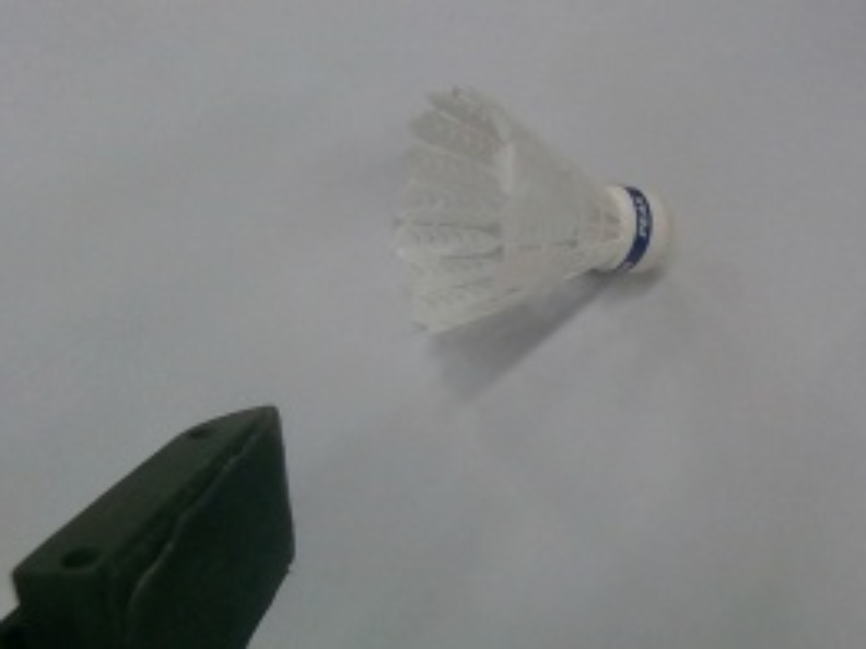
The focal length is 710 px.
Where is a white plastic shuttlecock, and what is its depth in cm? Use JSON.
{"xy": [506, 224], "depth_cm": 16.3}
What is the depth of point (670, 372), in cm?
21.6
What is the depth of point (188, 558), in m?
0.070
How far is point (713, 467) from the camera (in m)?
0.205
